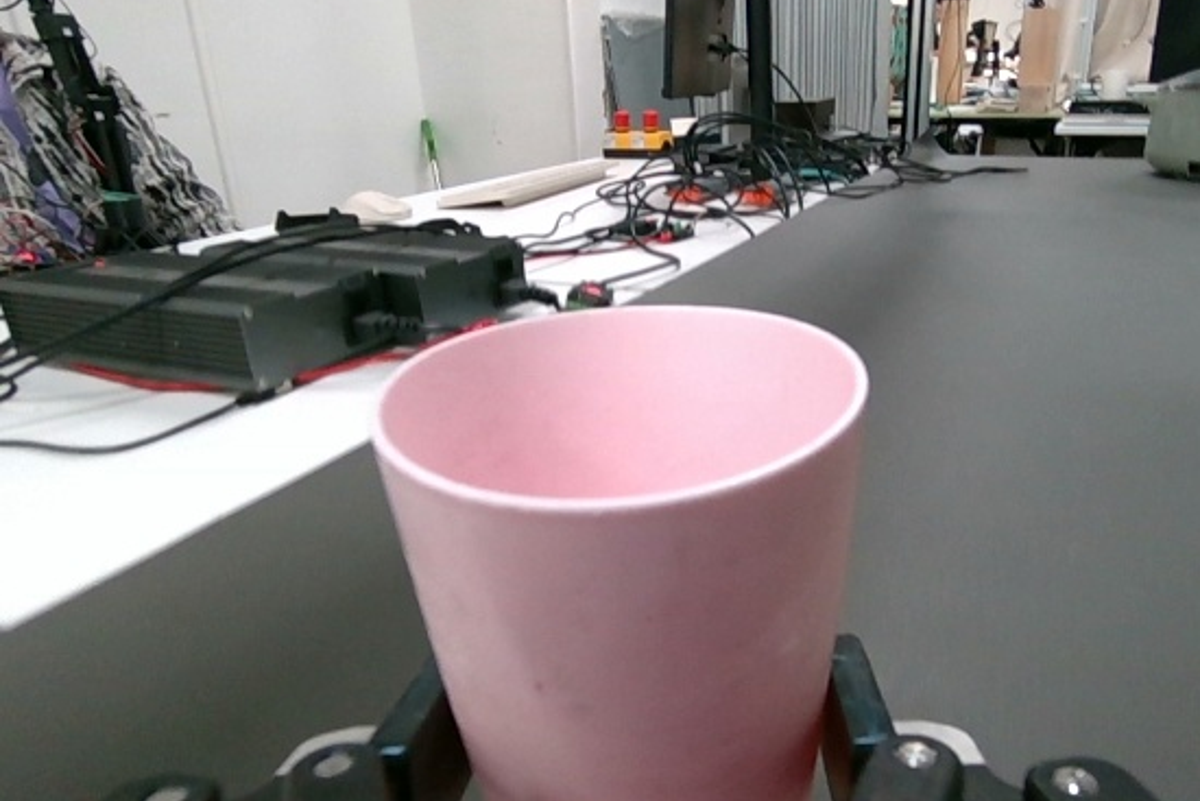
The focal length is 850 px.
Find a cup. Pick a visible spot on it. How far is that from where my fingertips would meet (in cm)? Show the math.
Where the fingertips would meet: at (652, 713), depth: about 16.4 cm
Cup: at (638, 612), depth: about 9.4 cm
Forward = object depth - fingertip depth = 9.4 - 16.4 = -7.0 cm
Right of the fingertips: about 0.3 cm
Down from the fingertips: about -3.8 cm
Total distance = sqrt(forward^2 + right^2 + down^2) = sqrt((-7.0)^2 + 0.3^2 + (-3.8)^2) = 8.0 cm
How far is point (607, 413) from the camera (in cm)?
15.3
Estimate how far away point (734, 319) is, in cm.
14.9
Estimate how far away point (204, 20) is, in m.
2.099
